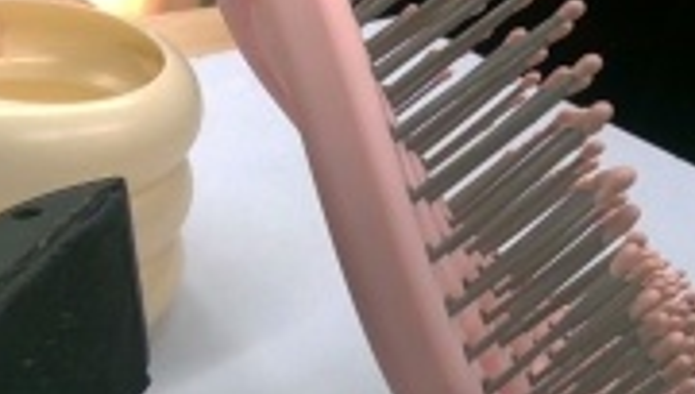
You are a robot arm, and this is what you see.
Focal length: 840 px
How far does the camera sit from the spot at pixel column 28, row 98 in mm? 328
Give me the direct distance from the spot at pixel column 187, row 349 to the spot at pixel column 318, row 276. Report lengths in mm. 72
the depth at the spot at pixel column 237, row 368 in mm? 317
Work out how far the spot at pixel column 187, row 349 is from the camera's viewpoint. Report lengths in mm. 323
What depth does the camera see the spot at pixel column 318, row 276 at in mm? 373
Find which of the spot at pixel column 233, row 98 and the spot at pixel column 63, row 384 lies farther from the camera. spot at pixel column 233, row 98
Give the depth of the spot at pixel column 279, row 229 relative to the camera. Report lengths in mm. 396
Estimate the true distance between the spot at pixel column 233, row 98 and the spot at pixel column 63, row 384. Report lengths in mm. 425
